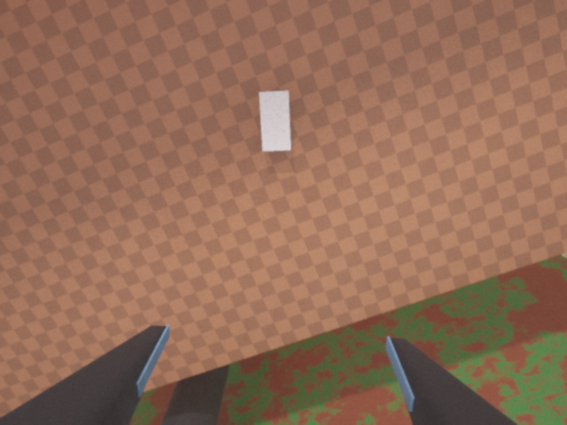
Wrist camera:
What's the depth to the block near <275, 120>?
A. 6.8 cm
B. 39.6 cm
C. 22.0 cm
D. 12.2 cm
B. 39.6 cm
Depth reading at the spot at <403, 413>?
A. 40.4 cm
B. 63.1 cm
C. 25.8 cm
B. 63.1 cm
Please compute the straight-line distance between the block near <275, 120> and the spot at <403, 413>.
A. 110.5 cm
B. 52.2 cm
B. 52.2 cm
